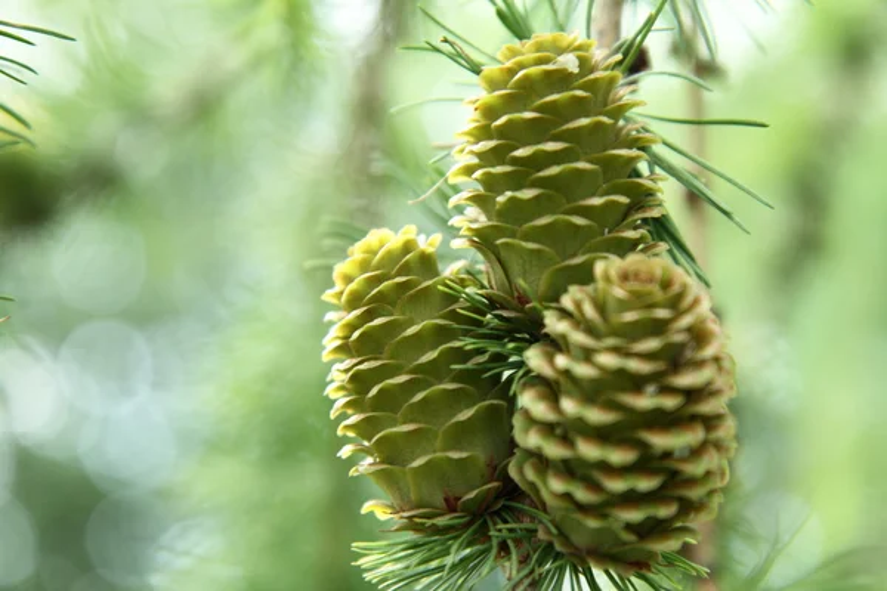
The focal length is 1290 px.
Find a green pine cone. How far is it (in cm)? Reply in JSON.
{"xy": [626, 414], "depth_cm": 13.5}
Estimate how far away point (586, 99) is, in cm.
14.8
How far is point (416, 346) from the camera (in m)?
0.15
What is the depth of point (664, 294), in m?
0.14
